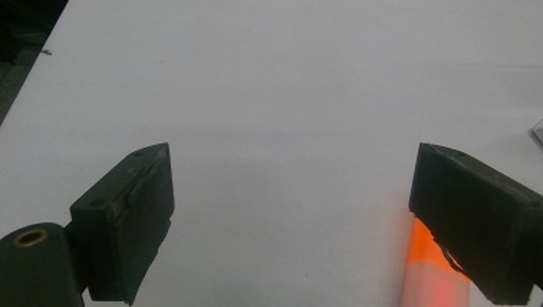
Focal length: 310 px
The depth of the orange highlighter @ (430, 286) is one hundred thirty-one millimetres.
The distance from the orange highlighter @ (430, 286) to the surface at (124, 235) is one hundred twenty-three millimetres.
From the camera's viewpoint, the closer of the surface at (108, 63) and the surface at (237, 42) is the surface at (108, 63).
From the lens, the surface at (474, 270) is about seventy-nine millimetres away.
